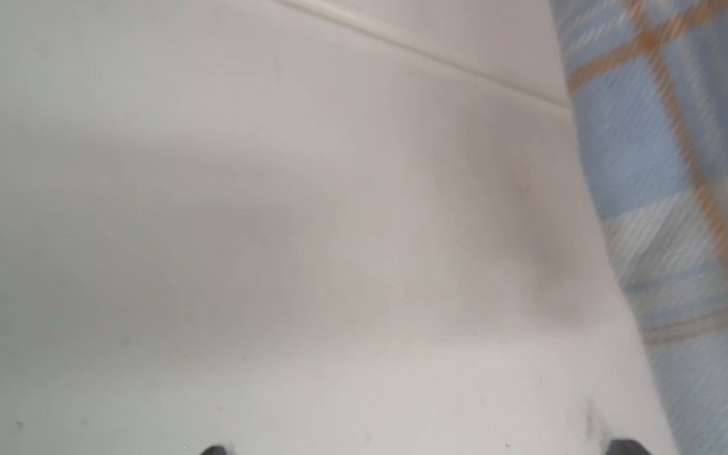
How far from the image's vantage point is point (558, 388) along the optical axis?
0.298 metres

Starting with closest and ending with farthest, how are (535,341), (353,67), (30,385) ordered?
(30,385)
(535,341)
(353,67)

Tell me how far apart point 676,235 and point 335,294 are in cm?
17.1

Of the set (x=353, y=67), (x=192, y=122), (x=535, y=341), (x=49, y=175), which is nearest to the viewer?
(x=49, y=175)

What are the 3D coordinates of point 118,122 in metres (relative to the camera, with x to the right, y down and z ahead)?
(-0.127, -0.052, 0.259)

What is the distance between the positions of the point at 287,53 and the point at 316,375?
0.644 feet

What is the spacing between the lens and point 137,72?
10.75 inches

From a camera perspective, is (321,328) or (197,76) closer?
(321,328)

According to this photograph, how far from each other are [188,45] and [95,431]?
0.653ft

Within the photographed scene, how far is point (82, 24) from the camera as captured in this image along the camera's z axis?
0.272m

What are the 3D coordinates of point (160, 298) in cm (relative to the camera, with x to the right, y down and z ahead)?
(-9.3, 3.1, 23.2)

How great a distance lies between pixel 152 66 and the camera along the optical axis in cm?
27.8

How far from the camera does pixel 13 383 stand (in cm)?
20.4

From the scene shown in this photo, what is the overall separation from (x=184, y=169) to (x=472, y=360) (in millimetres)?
195

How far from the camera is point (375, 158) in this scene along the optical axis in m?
0.310

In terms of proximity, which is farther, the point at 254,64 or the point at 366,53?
the point at 366,53

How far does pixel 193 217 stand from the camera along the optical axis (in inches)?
9.90

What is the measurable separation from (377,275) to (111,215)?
0.137 meters

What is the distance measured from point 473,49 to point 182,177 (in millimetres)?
263

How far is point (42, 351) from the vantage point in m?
0.210

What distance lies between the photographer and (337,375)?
0.247 meters

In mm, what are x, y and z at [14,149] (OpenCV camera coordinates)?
(-161, -35, 237)

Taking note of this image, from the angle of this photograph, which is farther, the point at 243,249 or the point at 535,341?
the point at 535,341
